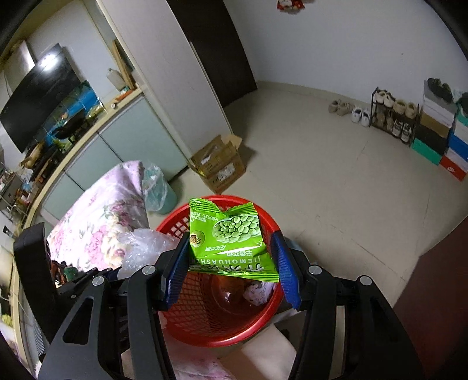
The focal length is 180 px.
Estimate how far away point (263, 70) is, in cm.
180.5
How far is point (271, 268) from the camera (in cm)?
9.6
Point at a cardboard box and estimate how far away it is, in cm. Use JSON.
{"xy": [218, 162], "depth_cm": 104.5}
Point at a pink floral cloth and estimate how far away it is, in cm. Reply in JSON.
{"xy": [83, 240], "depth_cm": 29.7}
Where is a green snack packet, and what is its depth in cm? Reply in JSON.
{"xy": [226, 242], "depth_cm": 9.7}
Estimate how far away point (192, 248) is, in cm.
10.0
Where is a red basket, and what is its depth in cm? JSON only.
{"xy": [197, 321], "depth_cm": 21.5}
